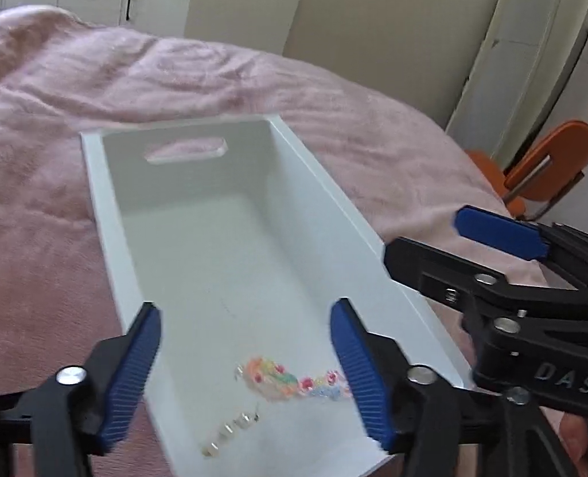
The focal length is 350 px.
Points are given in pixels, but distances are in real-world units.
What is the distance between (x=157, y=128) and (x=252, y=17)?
1062mm

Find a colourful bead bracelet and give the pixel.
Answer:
[291,380]

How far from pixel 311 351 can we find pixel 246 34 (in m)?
1.191

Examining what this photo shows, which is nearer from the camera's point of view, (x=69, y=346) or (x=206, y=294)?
(x=69, y=346)

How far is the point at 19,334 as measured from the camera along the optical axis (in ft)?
0.637

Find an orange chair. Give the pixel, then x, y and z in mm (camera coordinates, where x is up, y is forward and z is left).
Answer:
(543, 168), at (166, 736, -658)

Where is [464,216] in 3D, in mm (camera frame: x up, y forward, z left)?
(11, 190, -101)

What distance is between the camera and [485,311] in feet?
0.323

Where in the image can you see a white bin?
(124, 237)

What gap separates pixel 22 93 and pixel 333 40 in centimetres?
114.9

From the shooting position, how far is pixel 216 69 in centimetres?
59.1

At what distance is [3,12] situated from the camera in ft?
1.451

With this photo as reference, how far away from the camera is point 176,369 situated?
240 millimetres

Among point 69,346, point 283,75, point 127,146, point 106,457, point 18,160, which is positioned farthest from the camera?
point 283,75

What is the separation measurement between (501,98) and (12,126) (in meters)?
1.898

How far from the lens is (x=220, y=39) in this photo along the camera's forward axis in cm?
112.3

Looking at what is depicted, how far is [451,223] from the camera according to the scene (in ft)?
1.539

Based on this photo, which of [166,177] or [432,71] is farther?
[432,71]

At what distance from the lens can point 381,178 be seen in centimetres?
49.7

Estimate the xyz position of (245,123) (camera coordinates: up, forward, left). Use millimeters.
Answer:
(106, 313, 43)
